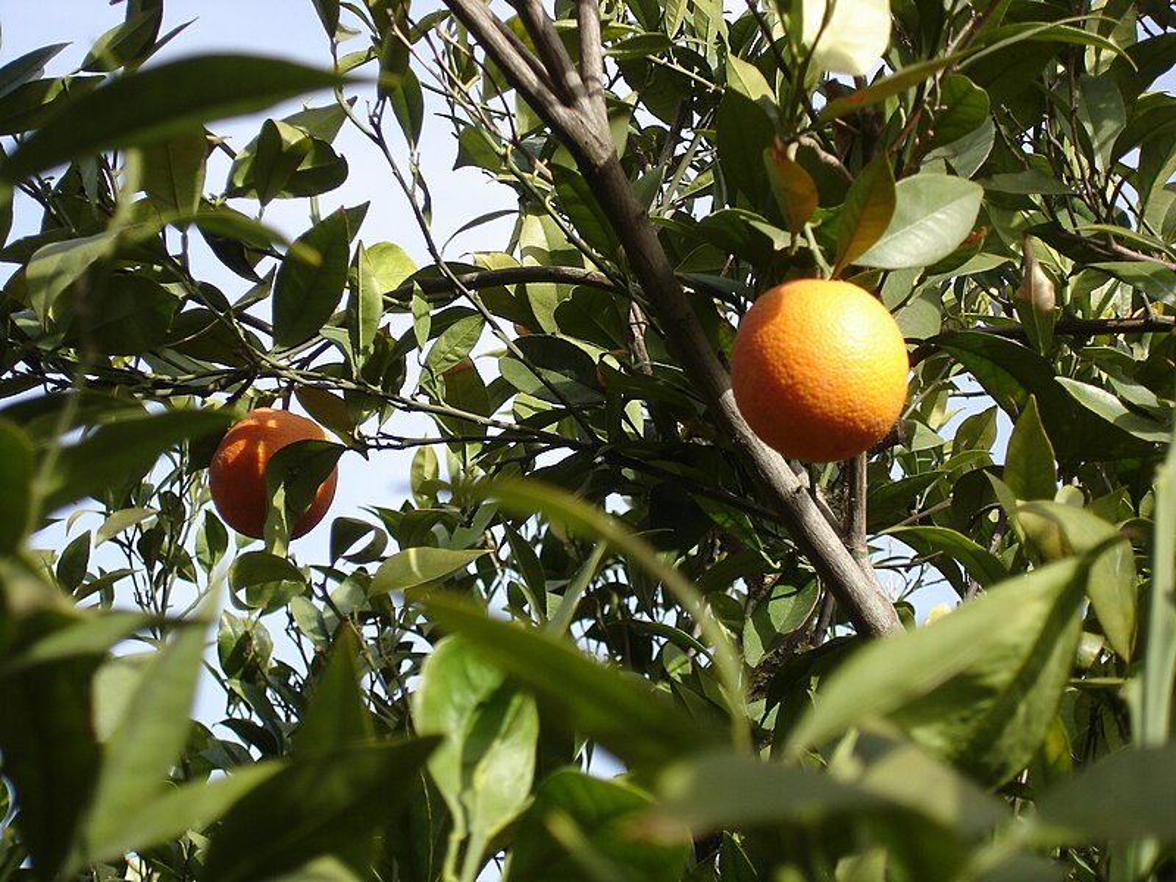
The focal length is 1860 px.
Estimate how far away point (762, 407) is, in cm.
77.1
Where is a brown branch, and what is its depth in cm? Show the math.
Location: (502, 278)
Endpoints: (384, 293), (604, 275)
Apparent size = √((604 - 384)² + (293 - 275)²) = 221 px
Physical size ≈ 12.3 cm
Distance from the camera = focal length · physical size / apparent size = 1860 · 12.3 / 221 = 103.5 cm
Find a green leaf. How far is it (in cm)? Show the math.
Location: (823, 794)
Endpoints: (659, 791), (1003, 809)
Apparent size = √((1003 - 659)² + (809 - 791)²) = 344 px
Physical size ≈ 6.6 cm
Distance from the camera = focal length · physical size / apparent size = 1860 · 6.6 / 344 = 35.7 cm
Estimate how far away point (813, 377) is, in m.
0.760
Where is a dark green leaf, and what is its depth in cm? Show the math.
Location: (581, 687)
Endpoints: (425, 601), (701, 748)
Apparent size = √((701 - 425)² + (748 - 601)²) = 313 px
Physical size ≈ 6.7 cm
Distance from the camera = focal length · physical size / apparent size = 1860 · 6.7 / 313 = 39.8 cm
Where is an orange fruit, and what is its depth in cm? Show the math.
Location: (819, 369)
Endpoints: (787, 282), (851, 456)
Apparent size = √((851 - 787)² + (456 - 282)²) = 185 px
Physical size ≈ 7.6 cm
Distance from the camera = focal length · physical size / apparent size = 1860 · 7.6 / 185 = 76.4 cm
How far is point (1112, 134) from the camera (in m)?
1.007
